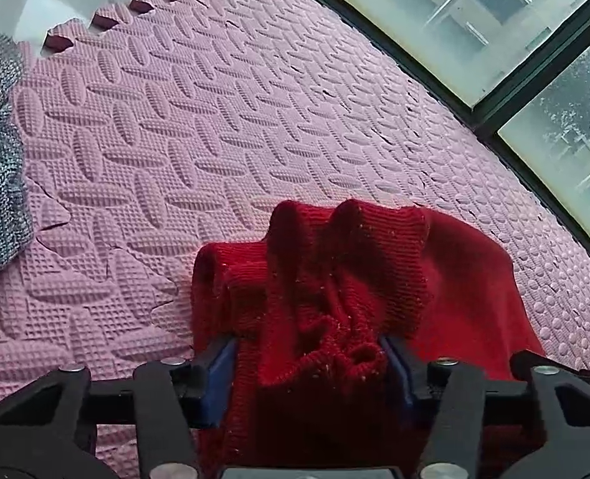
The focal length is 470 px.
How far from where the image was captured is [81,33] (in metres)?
0.254

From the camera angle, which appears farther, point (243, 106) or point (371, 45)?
point (371, 45)

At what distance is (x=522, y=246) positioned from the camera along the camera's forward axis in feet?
1.682

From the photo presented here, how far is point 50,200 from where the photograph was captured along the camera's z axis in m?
0.175

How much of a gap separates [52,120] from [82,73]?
0.048m

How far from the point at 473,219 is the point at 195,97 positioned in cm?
31.3

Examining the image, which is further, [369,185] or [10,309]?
[369,185]

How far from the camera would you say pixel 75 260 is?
0.549 feet

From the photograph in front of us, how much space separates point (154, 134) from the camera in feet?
0.789

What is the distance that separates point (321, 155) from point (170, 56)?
0.131 metres

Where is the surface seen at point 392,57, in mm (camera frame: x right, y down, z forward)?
(150, -284, 673)

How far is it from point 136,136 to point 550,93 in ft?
2.299

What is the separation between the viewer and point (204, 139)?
26.5 centimetres

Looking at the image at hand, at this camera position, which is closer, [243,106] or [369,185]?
[243,106]

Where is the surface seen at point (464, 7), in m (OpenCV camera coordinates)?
(0.264, -0.363, 0.627)

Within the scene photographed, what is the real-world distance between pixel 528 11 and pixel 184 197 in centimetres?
65.9

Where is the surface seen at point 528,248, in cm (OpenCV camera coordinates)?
(28.9, 1.2, 52.5)

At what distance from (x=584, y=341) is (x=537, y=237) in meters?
0.168

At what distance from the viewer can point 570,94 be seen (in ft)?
2.151

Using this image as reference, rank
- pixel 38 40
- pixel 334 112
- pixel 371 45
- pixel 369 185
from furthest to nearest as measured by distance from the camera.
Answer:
pixel 371 45
pixel 334 112
pixel 369 185
pixel 38 40

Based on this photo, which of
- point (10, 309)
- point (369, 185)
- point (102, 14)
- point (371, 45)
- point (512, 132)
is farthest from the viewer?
point (512, 132)

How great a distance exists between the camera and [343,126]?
0.392 meters

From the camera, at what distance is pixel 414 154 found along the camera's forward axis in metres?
0.464
